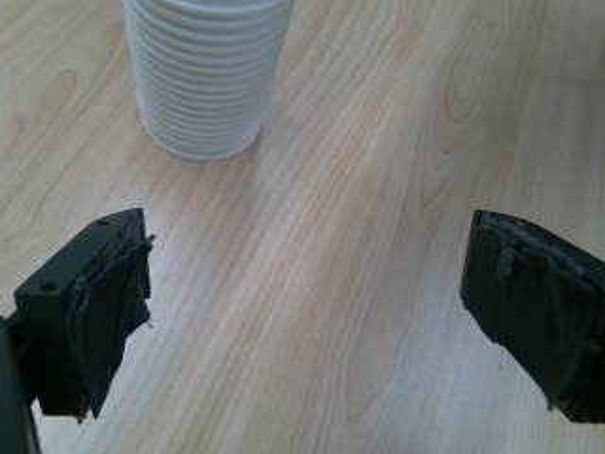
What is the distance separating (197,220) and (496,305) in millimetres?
162

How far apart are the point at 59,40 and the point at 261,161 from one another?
147 millimetres

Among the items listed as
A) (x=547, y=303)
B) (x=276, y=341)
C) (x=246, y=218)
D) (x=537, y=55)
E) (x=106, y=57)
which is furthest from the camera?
(x=537, y=55)

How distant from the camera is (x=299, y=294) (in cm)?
20.7

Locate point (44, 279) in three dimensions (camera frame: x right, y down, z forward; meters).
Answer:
(-0.040, 0.008, 0.061)

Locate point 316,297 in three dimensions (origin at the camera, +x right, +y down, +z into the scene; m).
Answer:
(0.007, 0.036, 0.209)

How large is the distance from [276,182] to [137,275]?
15.5 cm

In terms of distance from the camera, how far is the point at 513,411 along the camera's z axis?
0.686ft

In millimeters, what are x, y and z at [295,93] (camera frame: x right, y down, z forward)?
(-5, -86, 264)

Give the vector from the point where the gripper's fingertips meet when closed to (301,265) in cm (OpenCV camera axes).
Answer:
(0.0, 1.8, 10.2)

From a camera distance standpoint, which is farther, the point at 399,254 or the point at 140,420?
the point at 399,254

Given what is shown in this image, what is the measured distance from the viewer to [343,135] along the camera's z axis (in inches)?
10.18

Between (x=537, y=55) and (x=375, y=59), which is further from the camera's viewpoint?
(x=537, y=55)

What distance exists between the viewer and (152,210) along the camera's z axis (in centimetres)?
20.6

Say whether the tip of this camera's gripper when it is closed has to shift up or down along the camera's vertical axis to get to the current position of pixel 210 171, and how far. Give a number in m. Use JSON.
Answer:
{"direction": "up", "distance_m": 0.033}

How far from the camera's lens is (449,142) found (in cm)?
27.7

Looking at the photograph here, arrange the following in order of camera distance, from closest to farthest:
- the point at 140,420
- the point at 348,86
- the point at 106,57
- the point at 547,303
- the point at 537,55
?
the point at 547,303 → the point at 140,420 → the point at 106,57 → the point at 348,86 → the point at 537,55

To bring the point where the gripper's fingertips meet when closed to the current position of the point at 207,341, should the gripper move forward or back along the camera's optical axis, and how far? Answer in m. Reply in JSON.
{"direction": "forward", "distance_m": 0.074}

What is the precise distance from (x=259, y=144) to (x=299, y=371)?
0.420ft

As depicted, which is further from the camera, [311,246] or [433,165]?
[433,165]

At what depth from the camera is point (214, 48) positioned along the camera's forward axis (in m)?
0.159

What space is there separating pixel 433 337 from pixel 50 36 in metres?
0.281

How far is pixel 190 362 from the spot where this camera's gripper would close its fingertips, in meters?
0.103

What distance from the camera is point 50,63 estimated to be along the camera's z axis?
228 millimetres

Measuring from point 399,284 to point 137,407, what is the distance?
0.141m

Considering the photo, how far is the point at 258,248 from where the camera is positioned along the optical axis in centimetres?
21.2

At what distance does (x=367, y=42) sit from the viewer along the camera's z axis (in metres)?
0.302
